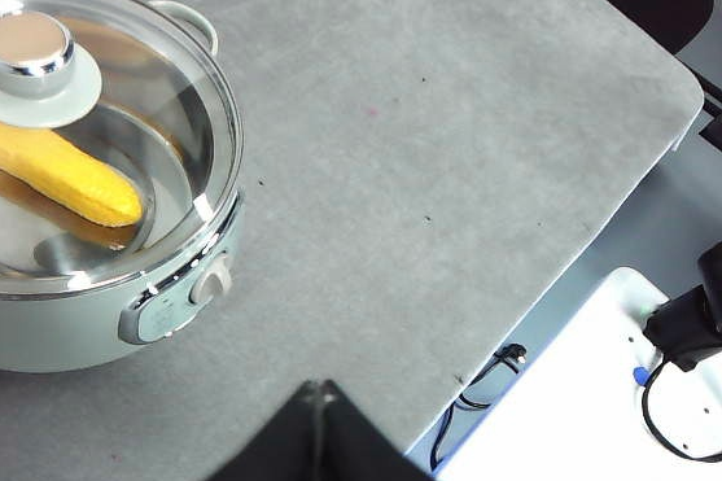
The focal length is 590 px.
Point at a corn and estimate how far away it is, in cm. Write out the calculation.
Position in the image: (52, 167)
Edge pixels: (37, 191), (66, 141)
Apparent span = sqrt((66 - 37)^2 + (191 - 141)^2) = 58 px
True span: about 4.1 cm
Depth = focal length * true span / apparent span = 590 * 4.1 / 58 = 41.7 cm
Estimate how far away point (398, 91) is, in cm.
64.5
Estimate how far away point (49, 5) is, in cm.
39.6
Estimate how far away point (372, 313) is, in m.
0.51
